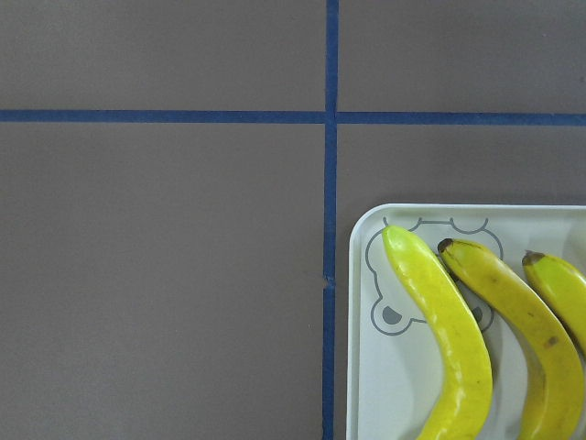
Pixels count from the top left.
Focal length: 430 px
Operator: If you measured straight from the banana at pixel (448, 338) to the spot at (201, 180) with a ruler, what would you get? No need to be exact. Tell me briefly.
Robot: Estimated: 23 cm.
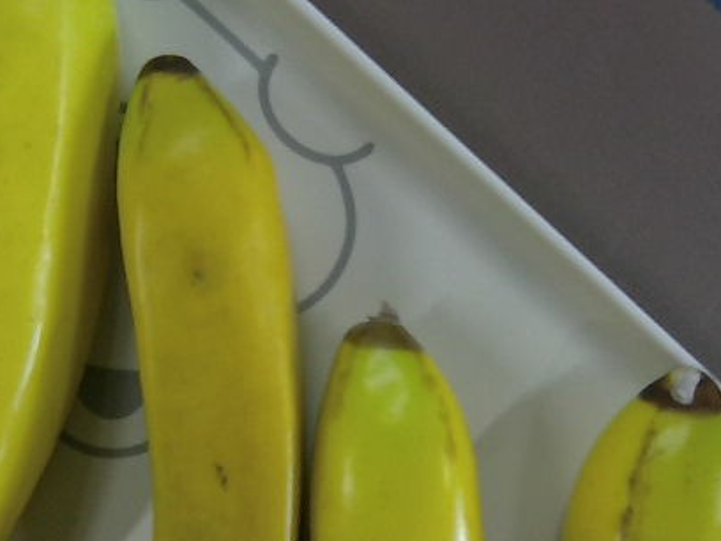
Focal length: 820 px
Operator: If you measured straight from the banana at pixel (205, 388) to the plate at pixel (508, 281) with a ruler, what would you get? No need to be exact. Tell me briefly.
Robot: Estimated: 8 cm.
